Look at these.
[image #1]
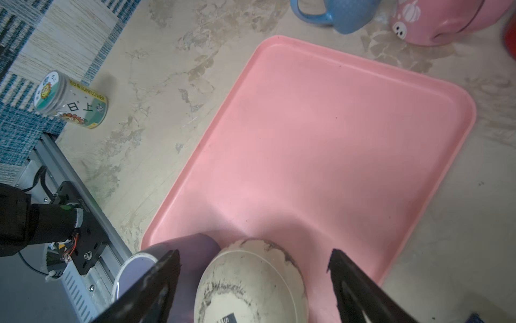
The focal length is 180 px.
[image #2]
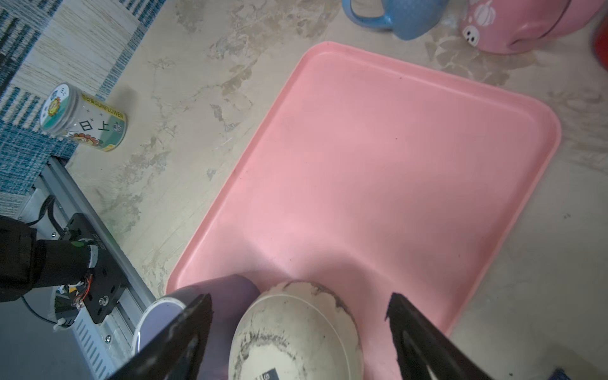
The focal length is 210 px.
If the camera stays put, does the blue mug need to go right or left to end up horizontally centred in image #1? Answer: Left.
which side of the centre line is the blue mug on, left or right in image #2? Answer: Right.
